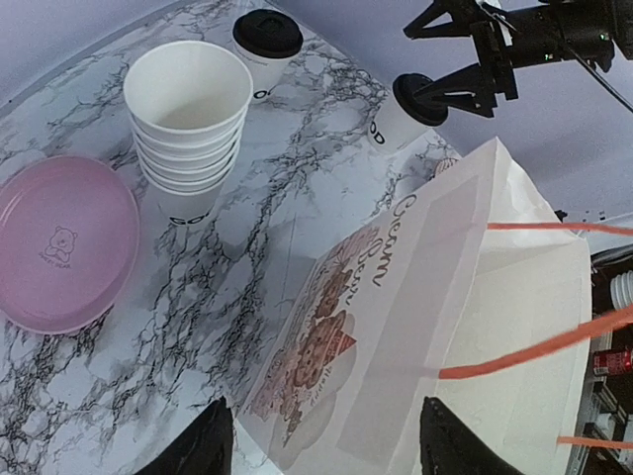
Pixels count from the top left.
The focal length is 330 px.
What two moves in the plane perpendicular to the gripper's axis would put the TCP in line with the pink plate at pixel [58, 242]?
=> 29 centimetres left, then 3 centimetres down
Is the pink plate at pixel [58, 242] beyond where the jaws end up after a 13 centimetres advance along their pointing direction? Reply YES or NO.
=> YES
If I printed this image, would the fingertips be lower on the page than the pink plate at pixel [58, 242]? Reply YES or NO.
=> YES
